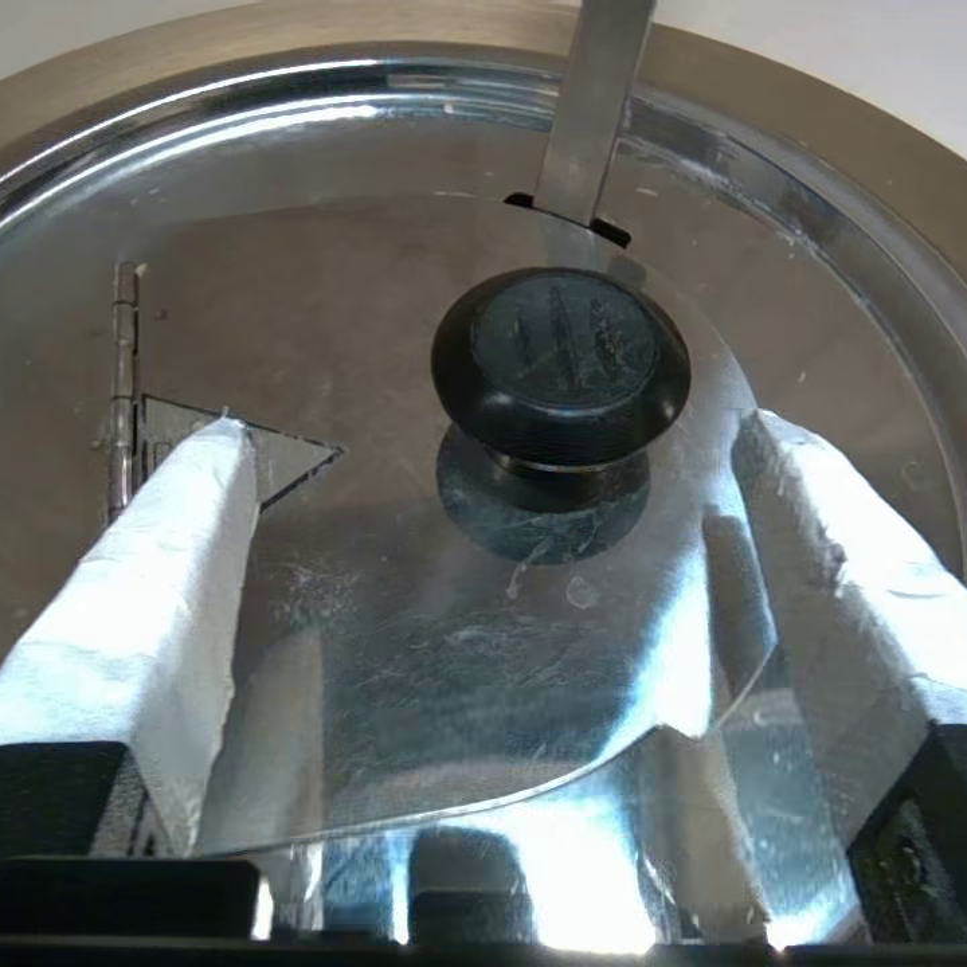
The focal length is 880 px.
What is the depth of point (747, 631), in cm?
13.5
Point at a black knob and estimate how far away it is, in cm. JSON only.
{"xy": [559, 353], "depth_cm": 14.3}
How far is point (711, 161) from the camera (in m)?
0.206
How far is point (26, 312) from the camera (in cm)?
18.6
